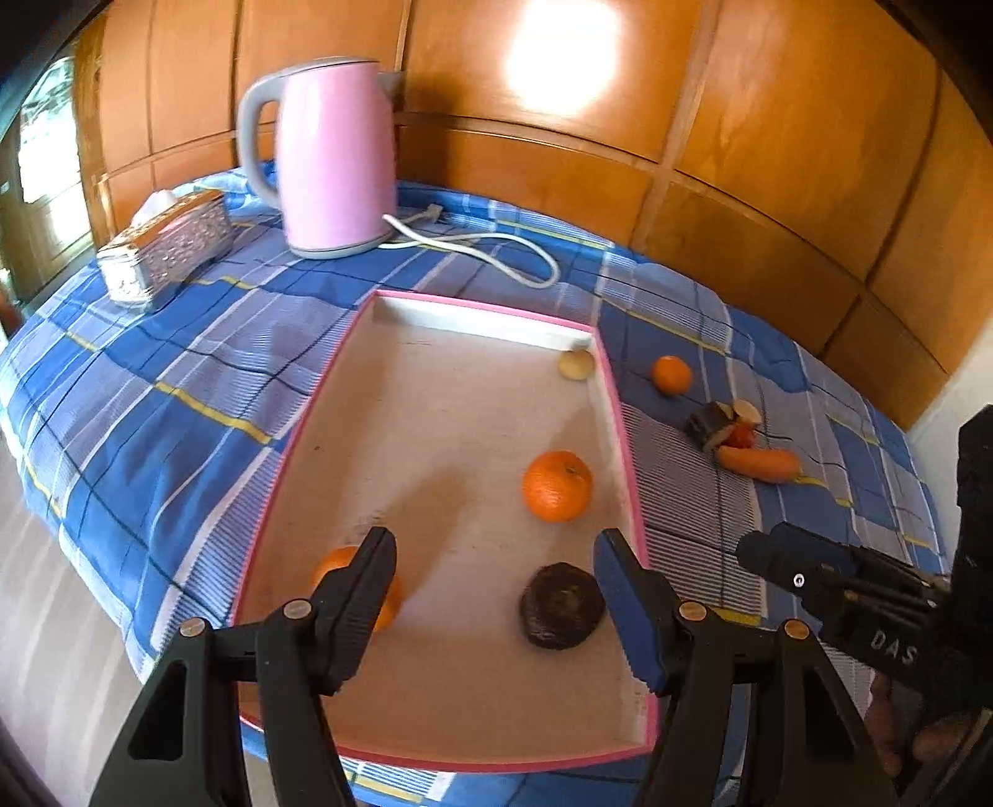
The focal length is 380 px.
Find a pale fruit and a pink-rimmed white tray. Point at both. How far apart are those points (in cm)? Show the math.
Pale fruit: pixel (576, 365), depth ≈ 28.2 cm
Pink-rimmed white tray: pixel (612, 398), depth ≈ 25.0 cm
Gap across the image ≈ 3.3 cm
Depth gap = 28.2 - 25.0 = 3.2 cm
Distance = √(gap across the image² + depth gap²) = √(3.3² + 3.2²) = 4.6 cm
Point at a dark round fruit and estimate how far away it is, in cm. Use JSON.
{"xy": [562, 606], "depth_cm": 16.0}
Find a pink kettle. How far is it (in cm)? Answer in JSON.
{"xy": [332, 162], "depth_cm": 29.9}
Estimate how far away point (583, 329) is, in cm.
29.6
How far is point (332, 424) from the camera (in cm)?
22.4
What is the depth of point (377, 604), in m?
0.090
